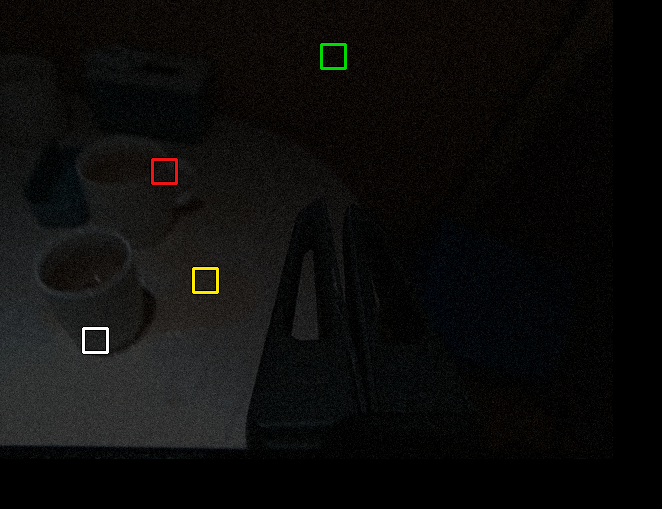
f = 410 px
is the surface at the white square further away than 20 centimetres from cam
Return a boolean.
True
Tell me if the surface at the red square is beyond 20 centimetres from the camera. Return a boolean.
True
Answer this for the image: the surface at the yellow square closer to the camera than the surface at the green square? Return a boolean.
True
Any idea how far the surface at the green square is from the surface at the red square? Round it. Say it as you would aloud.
Thirty-four centimetres
